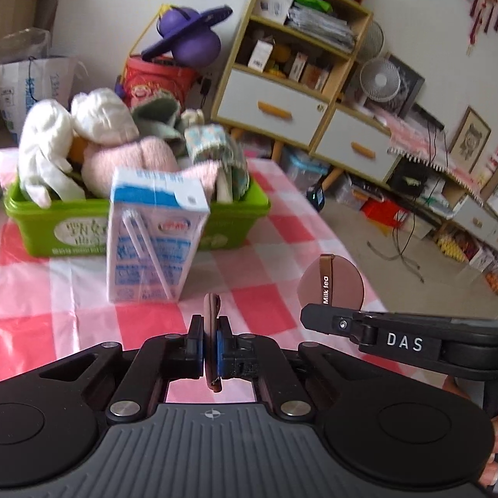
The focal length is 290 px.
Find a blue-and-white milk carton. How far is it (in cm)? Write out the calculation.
Position in the image: (153, 235)
Opposite edges: (107, 234), (199, 241)
Apparent size = sqrt((199 - 107)**2 + (241 - 234)**2) = 92 px
Real size ~ 6.2 cm
Distance = focal length * real size / apparent size = 290 * 6.2 / 92 = 19.5 cm
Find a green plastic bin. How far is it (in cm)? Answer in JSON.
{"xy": [31, 223], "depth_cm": 20.3}
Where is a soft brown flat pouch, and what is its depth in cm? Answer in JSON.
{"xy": [212, 305], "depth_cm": 12.5}
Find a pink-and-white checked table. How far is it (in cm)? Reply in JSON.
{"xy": [19, 305], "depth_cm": 19.9}
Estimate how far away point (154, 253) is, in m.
0.201
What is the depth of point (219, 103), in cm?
87.3
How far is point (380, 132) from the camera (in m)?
0.898
